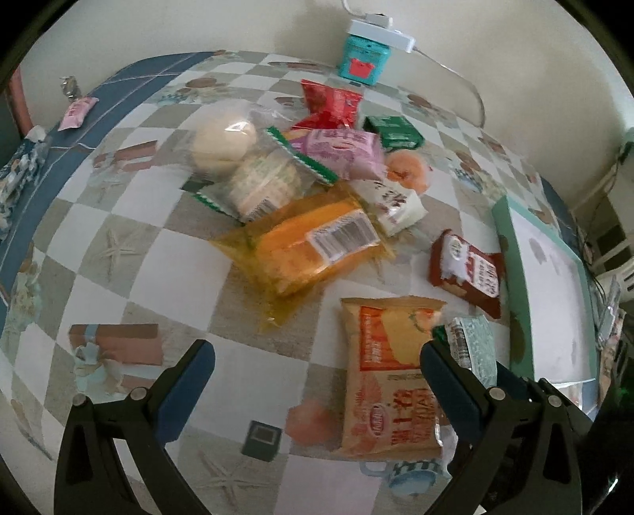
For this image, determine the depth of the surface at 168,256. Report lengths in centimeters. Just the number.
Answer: 15.3
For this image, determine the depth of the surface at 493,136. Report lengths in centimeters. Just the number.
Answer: 39.3
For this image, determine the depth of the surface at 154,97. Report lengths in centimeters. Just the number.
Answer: 23.2
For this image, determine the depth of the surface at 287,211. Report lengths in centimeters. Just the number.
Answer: 14.3
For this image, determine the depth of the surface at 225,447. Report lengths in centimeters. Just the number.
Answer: 11.1
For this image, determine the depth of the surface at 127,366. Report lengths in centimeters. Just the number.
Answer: 11.6
